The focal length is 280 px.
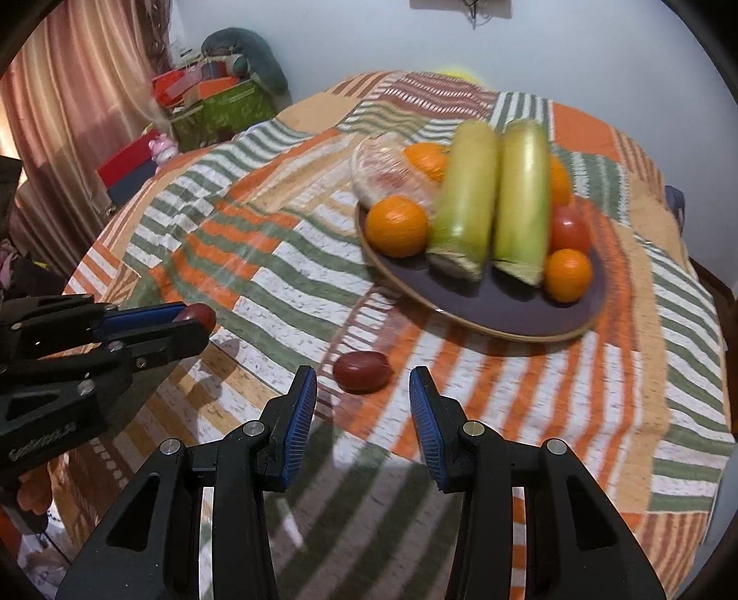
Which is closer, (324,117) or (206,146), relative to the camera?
(324,117)

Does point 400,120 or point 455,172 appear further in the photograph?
point 400,120

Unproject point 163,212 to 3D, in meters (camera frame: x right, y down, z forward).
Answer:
(-0.222, -0.105, 0.254)

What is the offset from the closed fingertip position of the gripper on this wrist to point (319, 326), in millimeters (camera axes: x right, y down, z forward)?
(-25, -25, 34)

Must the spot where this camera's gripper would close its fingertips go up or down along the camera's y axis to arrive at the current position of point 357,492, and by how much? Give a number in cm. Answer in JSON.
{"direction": "down", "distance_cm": 4.5}

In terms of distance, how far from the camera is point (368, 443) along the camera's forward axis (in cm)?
12.2

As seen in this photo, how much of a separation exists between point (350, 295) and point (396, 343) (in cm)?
4.3

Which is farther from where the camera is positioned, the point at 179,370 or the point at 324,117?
the point at 324,117

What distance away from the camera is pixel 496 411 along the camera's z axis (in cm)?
12.4

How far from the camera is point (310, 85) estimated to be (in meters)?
1.142

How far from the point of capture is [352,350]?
0.497 feet

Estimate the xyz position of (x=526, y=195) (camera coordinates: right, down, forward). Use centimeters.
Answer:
(9.8, -6.5, 13.9)

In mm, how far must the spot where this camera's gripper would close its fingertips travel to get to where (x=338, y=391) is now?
17

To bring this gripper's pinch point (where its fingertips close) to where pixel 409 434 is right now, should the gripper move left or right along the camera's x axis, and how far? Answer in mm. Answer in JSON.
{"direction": "right", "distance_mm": 22}

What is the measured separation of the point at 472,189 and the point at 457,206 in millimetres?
16

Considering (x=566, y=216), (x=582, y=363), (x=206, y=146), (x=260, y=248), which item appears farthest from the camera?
(x=206, y=146)

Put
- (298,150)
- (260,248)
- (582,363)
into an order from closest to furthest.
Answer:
1. (582,363)
2. (260,248)
3. (298,150)

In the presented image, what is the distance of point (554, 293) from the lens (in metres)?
0.144

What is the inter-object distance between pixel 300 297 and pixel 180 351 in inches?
3.32

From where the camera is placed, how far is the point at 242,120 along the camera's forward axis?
114.5 cm

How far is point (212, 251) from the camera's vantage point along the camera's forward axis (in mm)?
211

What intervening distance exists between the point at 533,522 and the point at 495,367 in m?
0.090

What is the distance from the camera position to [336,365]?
137mm

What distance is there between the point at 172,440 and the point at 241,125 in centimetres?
155.0

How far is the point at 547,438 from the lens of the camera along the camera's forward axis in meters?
0.112

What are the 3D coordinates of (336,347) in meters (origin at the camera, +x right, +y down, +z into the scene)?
(-0.013, 0.023, 0.154)

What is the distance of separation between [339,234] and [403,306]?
7.9cm
